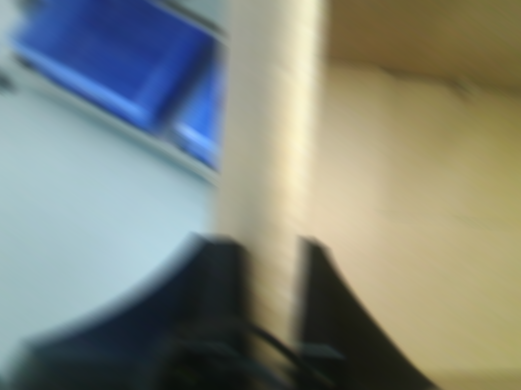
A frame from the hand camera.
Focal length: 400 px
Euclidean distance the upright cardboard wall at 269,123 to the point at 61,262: 40 inches
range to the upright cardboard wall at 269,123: 4 inches
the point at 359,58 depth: 13 inches
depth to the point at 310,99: 4 inches
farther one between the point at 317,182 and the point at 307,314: the point at 317,182
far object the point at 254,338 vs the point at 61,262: the point at 61,262
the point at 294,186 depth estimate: 4 inches
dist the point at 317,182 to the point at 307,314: 10 inches
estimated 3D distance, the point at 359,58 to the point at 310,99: 10 inches
